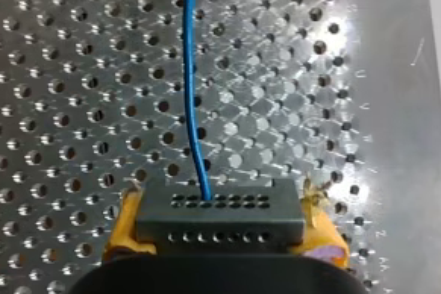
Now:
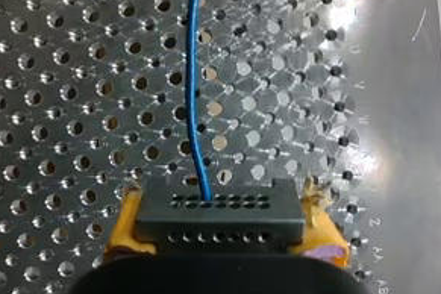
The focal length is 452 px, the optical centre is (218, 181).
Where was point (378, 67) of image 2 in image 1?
[380, 90]
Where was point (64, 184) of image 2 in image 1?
[90, 199]
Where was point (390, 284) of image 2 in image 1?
[395, 292]
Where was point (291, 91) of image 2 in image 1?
[302, 112]
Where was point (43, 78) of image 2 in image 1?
[71, 100]
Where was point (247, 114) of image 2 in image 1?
[261, 134]
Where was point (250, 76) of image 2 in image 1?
[265, 99]
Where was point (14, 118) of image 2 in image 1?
[44, 138]
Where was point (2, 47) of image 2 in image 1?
[33, 72]
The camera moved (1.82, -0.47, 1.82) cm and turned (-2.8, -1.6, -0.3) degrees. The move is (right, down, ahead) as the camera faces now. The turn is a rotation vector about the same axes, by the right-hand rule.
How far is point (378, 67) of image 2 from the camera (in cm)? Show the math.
In image 1: (380, 90)
Lens distortion: small
Without the rotation = (380, 90) rotated by (2.8, 1.6, 0.3) degrees = (397, 67)
Shift in x = 397 − 378 = 19 px
Pixels from centre = 397 − 218 = 179 px
Depth = (focal length × move right − pixels from centre × move ahead) ÷ shift = (452 × 1.82 − 179 × 1.82) ÷ 19 = (822.64 − 325.78) ÷ 19 = 496.86 ÷ 19 = 26.2 cm
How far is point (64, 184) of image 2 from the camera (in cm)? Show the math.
In image 1: (90, 199)
Lens distortion: small
Without the rotation = (90, 199) rotated by (2.8, 1.6, 0.3) degrees = (104, 176)
Shift in x = 104 − 64 = 40 px
Pixels from centre = 104 − 218 = -114 px
Depth = (focal length × move right − pixels from centre × move ahead) ÷ shift = (452 × 1.82 − (-114) × 1.82) ÷ 40 = (822.64 − (-207.48)) ÷ 40 = 1030.12 ÷ 40 = 25.8 cm
